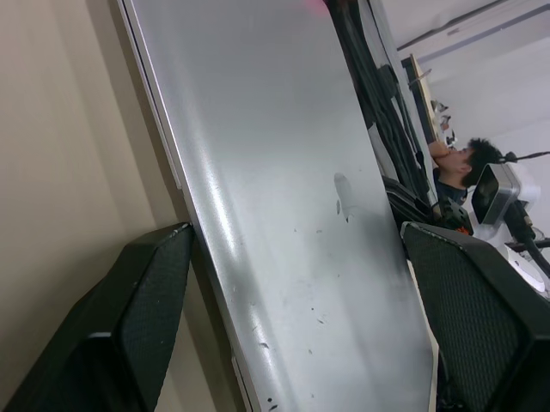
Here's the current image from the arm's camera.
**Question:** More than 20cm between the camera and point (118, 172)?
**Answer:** no

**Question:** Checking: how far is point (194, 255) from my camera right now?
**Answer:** Looks like 9.7cm.

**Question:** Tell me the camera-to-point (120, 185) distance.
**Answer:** That's 8.9cm.

